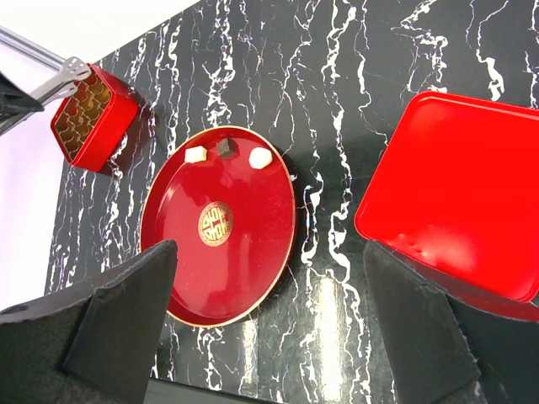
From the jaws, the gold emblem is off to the left as seen in the photo.
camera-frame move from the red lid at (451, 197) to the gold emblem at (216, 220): 28.0 cm to the left, 3.3 cm down and 16.2 cm forward
